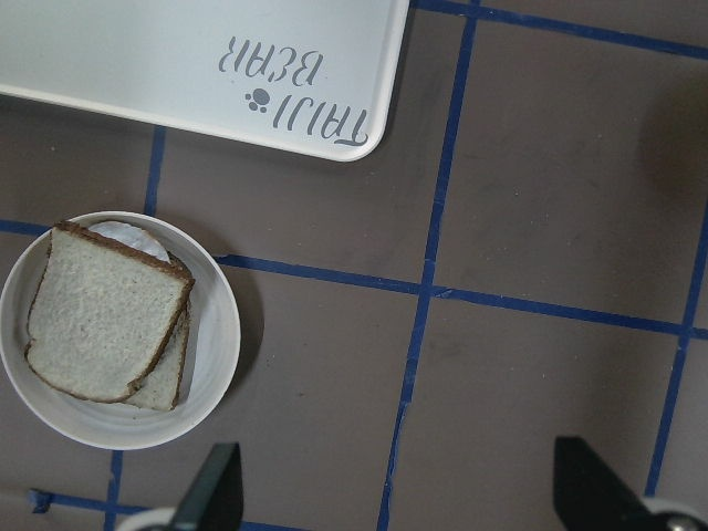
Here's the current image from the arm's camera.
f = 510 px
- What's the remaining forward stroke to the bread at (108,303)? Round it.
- About 24 centimeters
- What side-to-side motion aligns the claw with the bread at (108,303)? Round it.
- 20 centimeters to the left
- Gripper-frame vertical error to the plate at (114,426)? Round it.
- 11 centimeters down
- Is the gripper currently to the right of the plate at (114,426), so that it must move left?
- Yes
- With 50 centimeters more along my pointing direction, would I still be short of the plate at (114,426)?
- No
